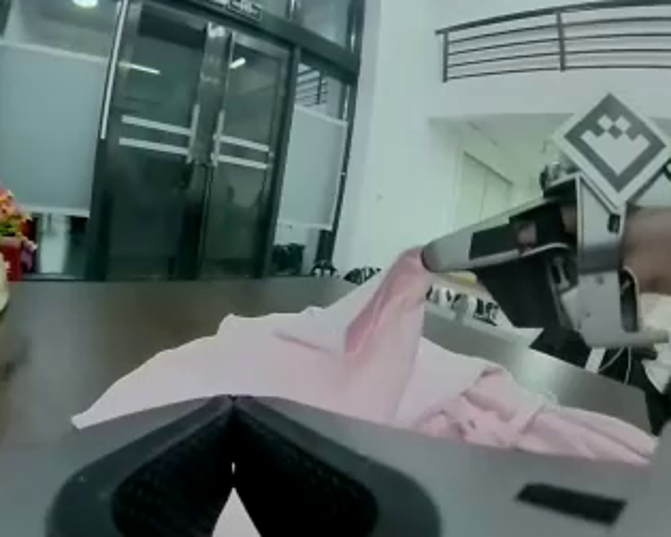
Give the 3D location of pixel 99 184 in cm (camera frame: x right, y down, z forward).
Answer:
(-167.9, -60.7, 184.9)

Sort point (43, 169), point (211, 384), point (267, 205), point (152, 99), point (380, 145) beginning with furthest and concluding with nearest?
point (380, 145), point (267, 205), point (152, 99), point (43, 169), point (211, 384)

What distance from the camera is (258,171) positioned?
289.1 cm

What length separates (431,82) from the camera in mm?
4053

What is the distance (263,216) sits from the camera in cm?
306.3

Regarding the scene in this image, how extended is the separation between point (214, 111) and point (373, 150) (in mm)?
1817

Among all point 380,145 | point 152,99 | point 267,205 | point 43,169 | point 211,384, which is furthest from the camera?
point 380,145

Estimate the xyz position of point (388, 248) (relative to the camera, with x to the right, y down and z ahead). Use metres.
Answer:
(0.658, -0.245, 4.130)

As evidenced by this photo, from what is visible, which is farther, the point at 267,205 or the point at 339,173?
the point at 339,173

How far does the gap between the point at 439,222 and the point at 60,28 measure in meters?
5.09

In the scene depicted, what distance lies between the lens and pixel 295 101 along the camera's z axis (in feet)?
9.93

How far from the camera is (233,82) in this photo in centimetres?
245.4

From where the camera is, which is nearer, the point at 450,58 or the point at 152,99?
the point at 152,99

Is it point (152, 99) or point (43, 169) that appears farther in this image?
point (152, 99)

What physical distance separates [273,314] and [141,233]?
2.23 m

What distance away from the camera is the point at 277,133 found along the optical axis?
292.4cm

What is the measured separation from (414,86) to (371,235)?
1.96 meters

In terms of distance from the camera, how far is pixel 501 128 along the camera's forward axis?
171.22 inches

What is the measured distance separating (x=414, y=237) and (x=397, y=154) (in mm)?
1185

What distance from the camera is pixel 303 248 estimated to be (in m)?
3.69

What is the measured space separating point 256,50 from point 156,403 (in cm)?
316.0

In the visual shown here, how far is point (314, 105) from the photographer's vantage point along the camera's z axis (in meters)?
3.26

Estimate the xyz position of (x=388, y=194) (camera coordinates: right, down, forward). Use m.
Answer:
(0.645, -0.853, 3.879)
